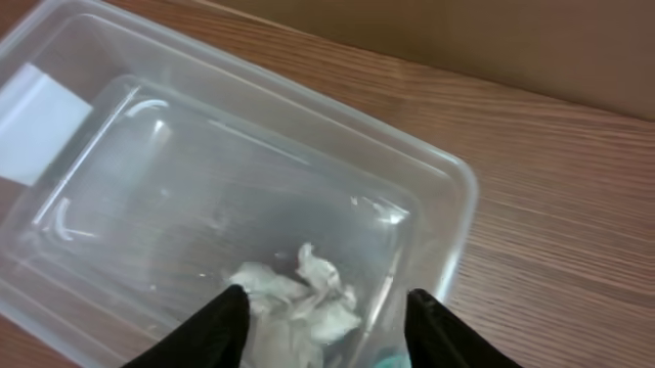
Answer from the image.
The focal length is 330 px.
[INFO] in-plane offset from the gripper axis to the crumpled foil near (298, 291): left 2.4 cm; down 12.1 cm
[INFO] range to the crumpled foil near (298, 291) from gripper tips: 17.9 cm
